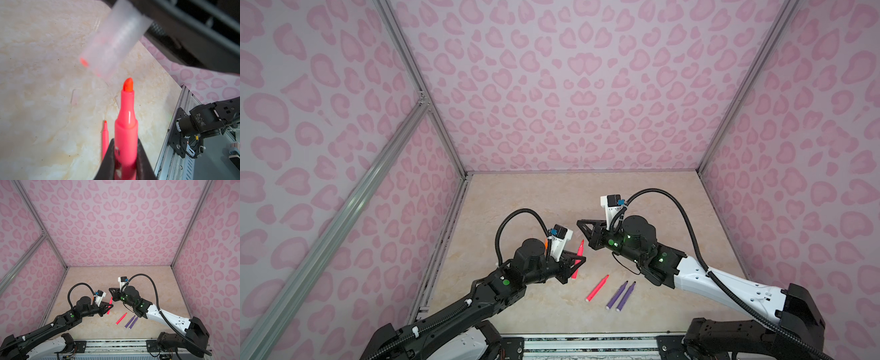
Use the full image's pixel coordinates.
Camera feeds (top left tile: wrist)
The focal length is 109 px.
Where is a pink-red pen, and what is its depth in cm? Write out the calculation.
Location: (127, 125)
Edge pixels: (114, 128), (138, 128)
Size in pixels = 138 − 114 = 24 px
Physical size ≈ 1.4 cm
Depth = focal length × physical size ÷ size in pixels = 109 × 1.4 ÷ 24 = 6.4 cm
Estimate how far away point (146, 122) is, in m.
0.37
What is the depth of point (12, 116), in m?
0.21
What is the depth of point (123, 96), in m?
0.06
